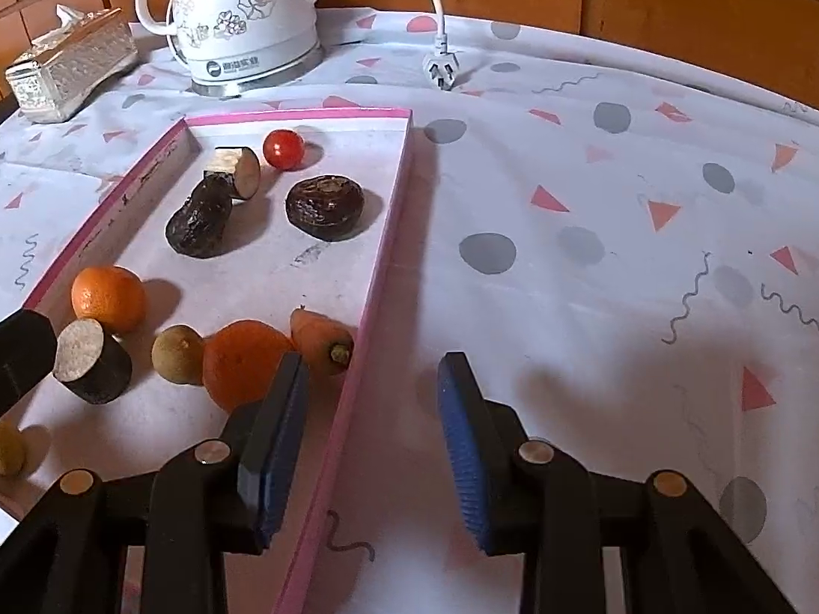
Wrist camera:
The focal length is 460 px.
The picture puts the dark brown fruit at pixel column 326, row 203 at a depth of 24.4 cm.
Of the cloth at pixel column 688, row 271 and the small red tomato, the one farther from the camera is the small red tomato.
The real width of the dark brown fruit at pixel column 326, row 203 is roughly 4.0 cm.
